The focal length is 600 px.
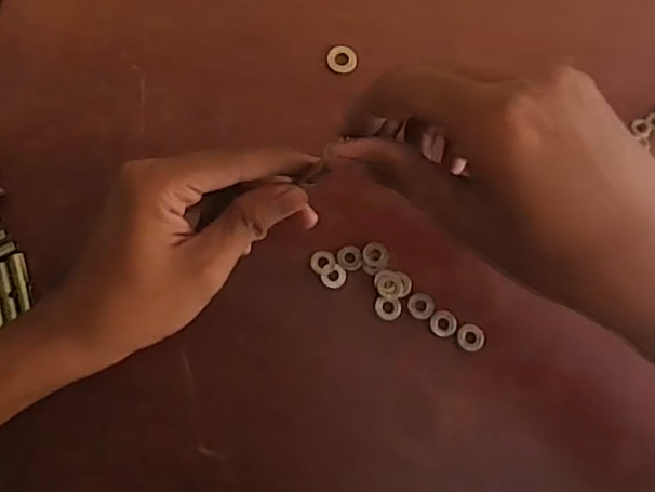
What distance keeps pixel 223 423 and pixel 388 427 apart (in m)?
0.09

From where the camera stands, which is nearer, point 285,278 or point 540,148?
point 540,148

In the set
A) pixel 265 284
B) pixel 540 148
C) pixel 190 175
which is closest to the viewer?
pixel 540 148

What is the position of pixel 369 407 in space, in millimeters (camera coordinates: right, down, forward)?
(20, 83, 337)

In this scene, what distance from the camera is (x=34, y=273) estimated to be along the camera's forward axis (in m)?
0.31

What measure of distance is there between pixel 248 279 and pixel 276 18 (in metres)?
0.16

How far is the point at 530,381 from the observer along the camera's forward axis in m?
0.34

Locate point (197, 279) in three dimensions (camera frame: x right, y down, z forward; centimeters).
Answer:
(-5.9, 1.5, 26.9)

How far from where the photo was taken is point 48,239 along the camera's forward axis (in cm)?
31.2

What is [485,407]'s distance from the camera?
0.34 meters

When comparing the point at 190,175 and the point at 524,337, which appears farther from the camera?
the point at 524,337

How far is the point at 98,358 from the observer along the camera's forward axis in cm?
26.7

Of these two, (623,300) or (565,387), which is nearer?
(623,300)

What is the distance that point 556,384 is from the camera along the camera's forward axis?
34.5cm

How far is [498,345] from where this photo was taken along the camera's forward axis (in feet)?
1.12

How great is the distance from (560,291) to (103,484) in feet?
0.75

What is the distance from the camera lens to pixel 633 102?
36.9 centimetres

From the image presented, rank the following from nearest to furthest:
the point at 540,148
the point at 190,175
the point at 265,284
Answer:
the point at 540,148, the point at 190,175, the point at 265,284

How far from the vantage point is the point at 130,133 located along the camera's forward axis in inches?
13.00

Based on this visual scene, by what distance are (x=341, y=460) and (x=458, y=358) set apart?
0.08 m

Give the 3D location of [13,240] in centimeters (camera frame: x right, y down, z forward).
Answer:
(-17.0, -0.2, 30.8)

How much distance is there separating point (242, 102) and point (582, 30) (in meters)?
0.21

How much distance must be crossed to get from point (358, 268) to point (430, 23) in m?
0.15
